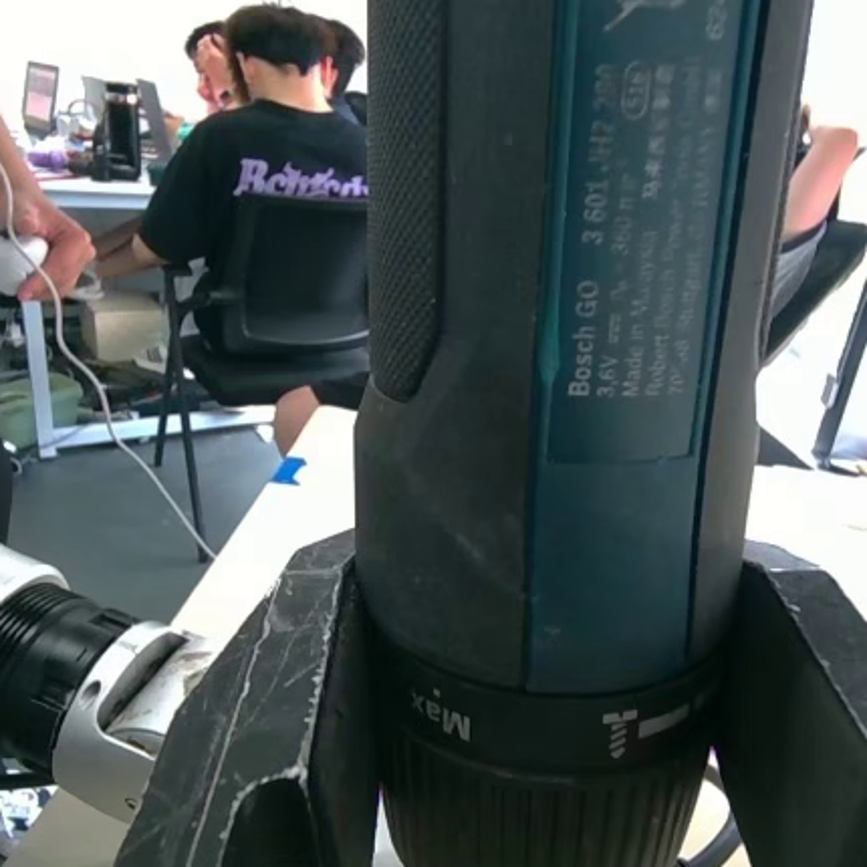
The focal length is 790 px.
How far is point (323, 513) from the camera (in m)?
0.538
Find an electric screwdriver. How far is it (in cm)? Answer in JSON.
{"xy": [575, 210], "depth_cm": 5.7}
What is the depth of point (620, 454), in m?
0.062
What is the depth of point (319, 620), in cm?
6.9
